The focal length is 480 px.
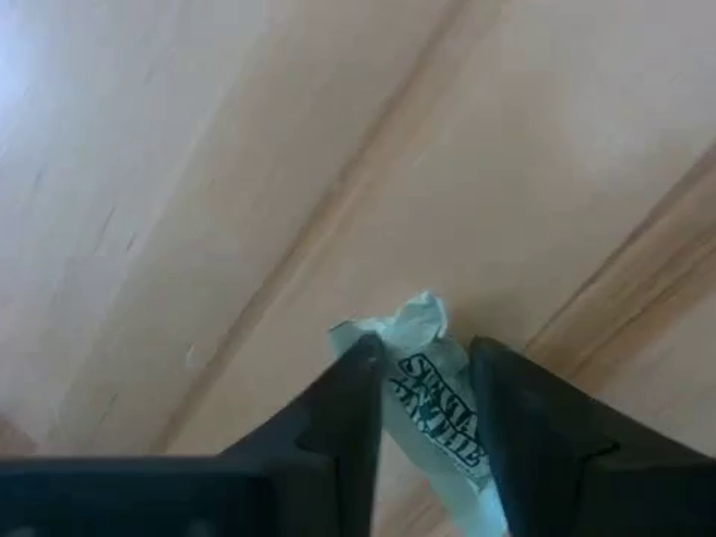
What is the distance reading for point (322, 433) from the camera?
0.064 meters

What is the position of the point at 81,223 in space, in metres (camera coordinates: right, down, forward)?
(-0.069, -0.011, 0.125)

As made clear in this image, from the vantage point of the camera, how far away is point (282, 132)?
106 millimetres

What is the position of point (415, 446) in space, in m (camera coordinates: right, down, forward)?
(0.013, 0.039, 0.105)

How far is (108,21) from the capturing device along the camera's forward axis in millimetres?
110

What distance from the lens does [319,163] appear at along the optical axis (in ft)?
0.345

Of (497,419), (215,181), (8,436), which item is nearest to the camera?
(497,419)

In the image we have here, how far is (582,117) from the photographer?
0.090m

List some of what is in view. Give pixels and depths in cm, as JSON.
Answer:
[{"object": "sachet", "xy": [437, 410], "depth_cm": 10.1}]

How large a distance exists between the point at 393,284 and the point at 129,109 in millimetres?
73

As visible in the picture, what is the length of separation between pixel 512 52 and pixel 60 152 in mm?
107

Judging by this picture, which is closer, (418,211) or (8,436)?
(418,211)

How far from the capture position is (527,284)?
3.93 inches

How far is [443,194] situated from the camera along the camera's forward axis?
0.328 feet

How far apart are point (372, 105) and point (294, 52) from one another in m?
0.020

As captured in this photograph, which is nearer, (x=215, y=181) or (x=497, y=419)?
(x=497, y=419)

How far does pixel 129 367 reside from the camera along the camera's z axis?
133 mm

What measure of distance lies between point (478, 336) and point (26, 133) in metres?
0.119
